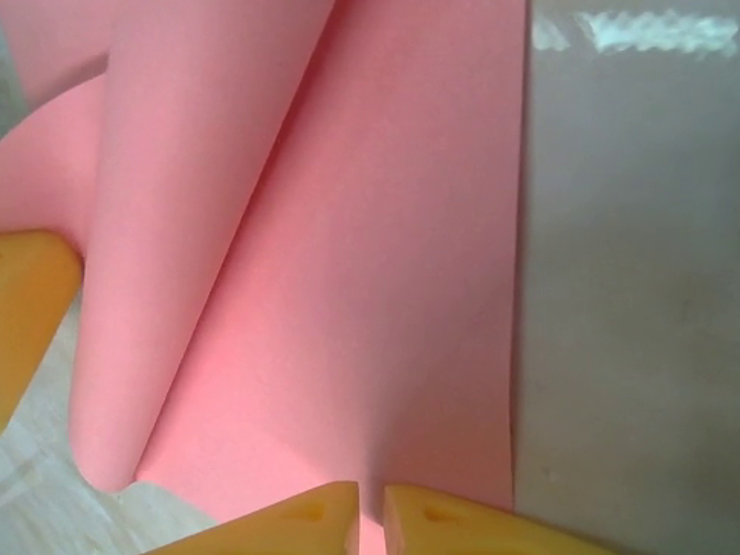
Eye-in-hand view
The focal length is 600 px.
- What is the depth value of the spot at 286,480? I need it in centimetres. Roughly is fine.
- Around 10 cm.
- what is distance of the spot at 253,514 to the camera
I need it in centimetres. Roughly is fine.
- Estimated at 8 cm.
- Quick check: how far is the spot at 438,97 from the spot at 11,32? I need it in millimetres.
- ~93 mm
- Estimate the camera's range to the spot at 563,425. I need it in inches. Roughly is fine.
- The camera is 3 in from the spot at 563,425.
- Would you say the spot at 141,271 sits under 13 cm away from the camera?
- Yes
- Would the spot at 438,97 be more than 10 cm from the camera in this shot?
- No
